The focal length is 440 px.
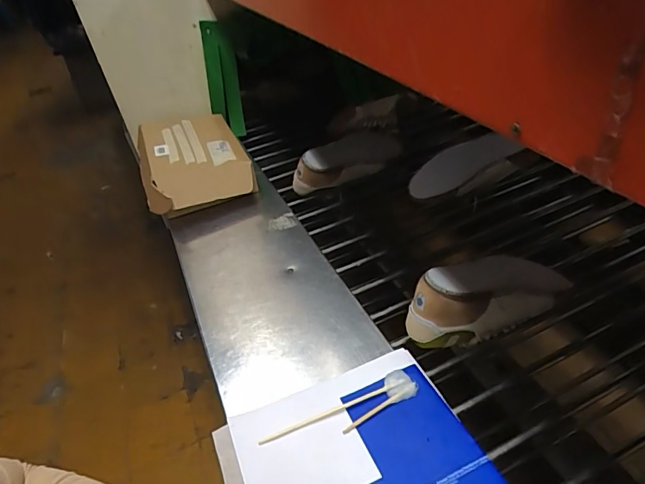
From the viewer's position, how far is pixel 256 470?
1.584 feet

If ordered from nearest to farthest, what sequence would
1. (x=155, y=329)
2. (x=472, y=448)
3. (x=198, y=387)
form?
1. (x=472, y=448)
2. (x=198, y=387)
3. (x=155, y=329)

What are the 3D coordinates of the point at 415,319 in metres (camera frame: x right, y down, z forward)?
(0.124, 0.103, 0.582)

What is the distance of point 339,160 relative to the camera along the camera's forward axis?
953 mm

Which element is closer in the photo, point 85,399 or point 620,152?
point 620,152

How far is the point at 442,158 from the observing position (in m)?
0.92

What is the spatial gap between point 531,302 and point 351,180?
1.665 ft

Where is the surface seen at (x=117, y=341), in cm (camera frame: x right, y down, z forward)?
(-81.2, 39.4, 173.0)

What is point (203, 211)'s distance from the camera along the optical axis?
923 mm

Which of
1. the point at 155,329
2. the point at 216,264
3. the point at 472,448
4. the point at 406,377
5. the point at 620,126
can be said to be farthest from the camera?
the point at 155,329

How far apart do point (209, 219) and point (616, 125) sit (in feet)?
2.67

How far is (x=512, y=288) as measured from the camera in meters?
0.61

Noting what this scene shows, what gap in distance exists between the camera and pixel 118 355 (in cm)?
166.6

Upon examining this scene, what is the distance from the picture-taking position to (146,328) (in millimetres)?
1759

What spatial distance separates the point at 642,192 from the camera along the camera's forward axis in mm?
197

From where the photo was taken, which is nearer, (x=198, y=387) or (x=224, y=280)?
(x=224, y=280)

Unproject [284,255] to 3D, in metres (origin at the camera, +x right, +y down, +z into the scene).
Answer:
(-0.069, 0.025, 0.788)

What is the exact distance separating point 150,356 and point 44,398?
15.87 inches

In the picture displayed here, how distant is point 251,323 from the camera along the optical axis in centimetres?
66.3

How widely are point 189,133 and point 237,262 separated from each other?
0.41 metres

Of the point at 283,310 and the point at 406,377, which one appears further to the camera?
the point at 283,310

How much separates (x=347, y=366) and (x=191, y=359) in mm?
1119

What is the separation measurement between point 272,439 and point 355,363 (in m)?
0.15
